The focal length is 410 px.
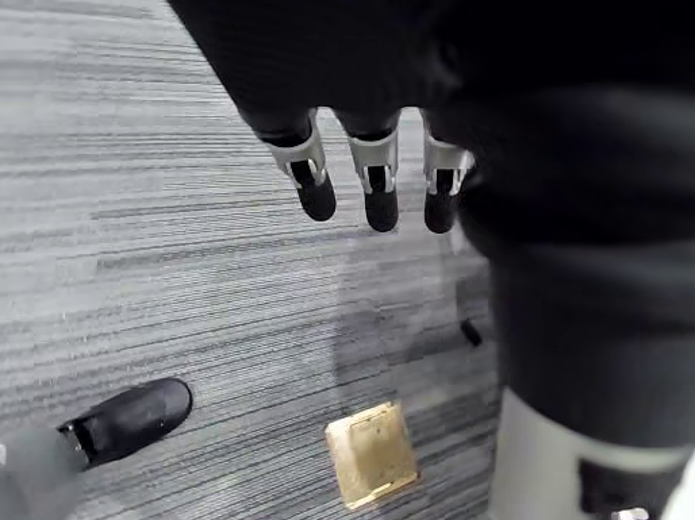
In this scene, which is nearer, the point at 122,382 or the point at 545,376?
the point at 545,376

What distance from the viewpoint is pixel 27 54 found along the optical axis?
0.616m

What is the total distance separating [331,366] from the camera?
0.582 metres

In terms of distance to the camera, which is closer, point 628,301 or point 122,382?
point 628,301

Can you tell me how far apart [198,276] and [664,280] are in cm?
58.0

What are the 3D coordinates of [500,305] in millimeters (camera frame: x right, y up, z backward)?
(30, -9, -77)

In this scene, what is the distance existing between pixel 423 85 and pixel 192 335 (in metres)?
0.552

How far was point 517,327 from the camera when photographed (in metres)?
0.075

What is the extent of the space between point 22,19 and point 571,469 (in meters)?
0.823

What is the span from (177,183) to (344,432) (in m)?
0.419

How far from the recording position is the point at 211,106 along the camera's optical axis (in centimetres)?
65.5

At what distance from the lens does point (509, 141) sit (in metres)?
0.060

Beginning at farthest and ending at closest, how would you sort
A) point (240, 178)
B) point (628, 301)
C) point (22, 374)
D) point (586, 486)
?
point (240, 178) → point (22, 374) → point (586, 486) → point (628, 301)

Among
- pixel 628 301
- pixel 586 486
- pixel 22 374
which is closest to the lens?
pixel 628 301

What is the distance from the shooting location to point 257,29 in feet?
0.226

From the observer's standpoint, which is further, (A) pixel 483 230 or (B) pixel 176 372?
(B) pixel 176 372

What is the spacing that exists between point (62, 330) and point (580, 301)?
608mm

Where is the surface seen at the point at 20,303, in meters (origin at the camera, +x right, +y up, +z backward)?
(-0.386, -0.054, -0.530)

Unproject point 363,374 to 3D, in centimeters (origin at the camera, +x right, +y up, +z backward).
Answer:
(2.3, -16.9, -58.8)

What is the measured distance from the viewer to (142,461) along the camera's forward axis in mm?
509

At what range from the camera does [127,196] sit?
1.937ft

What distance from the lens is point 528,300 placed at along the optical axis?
0.229 ft

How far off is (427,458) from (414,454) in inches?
0.88
